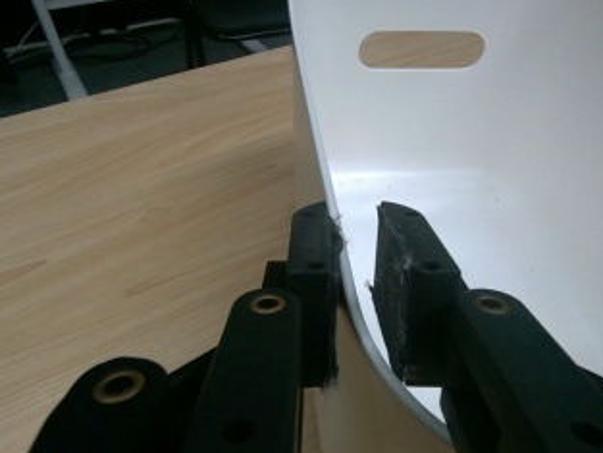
The camera depth at the spot at pixel column 178, row 290 is 259 millimetres.
The spot at pixel column 496, row 83 appears at a camera distance of 294 millimetres.
Between the spot at pixel column 104, row 105 and the spot at pixel column 415, row 97, the object deeper in the scene is the spot at pixel column 104, row 105.
